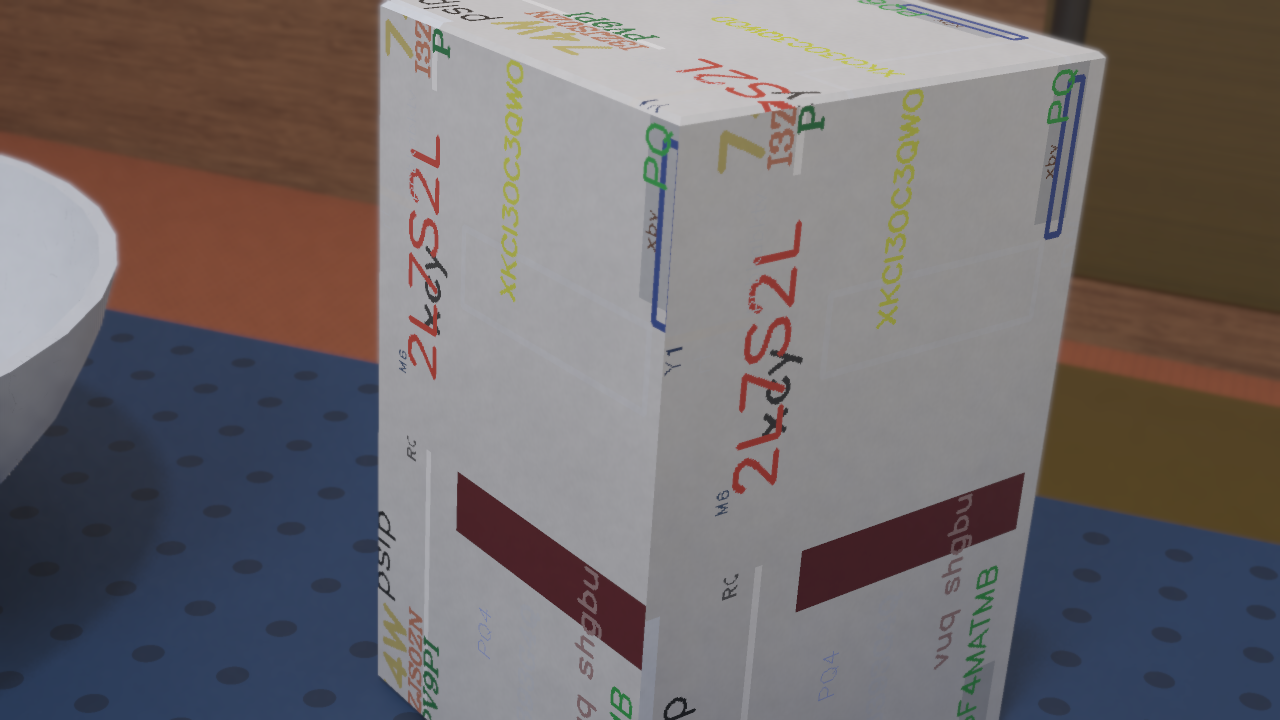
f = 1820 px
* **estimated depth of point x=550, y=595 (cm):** 24.9
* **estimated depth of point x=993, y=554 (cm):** 27.6
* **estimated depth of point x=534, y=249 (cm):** 23.5
